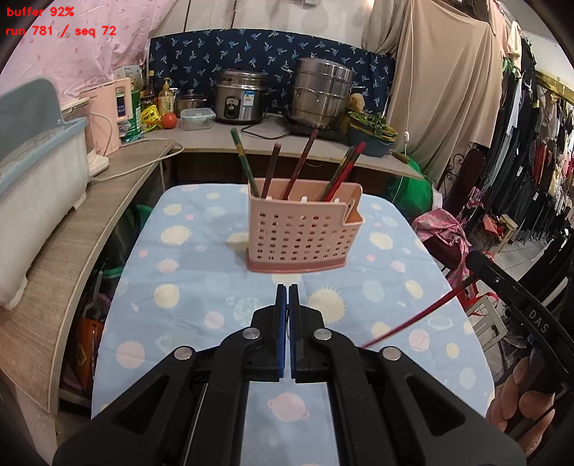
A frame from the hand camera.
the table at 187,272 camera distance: 13.4 inches.
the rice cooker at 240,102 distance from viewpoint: 32.6 inches.
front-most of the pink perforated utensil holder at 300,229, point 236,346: Point 236,346.
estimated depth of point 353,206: 14.7 inches.
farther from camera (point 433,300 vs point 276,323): Point 433,300.
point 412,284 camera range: 15.4 inches.
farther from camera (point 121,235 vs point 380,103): Point 380,103.
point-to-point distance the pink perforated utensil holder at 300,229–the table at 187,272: 7.9 inches.
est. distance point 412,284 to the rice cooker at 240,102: 36.4 inches.
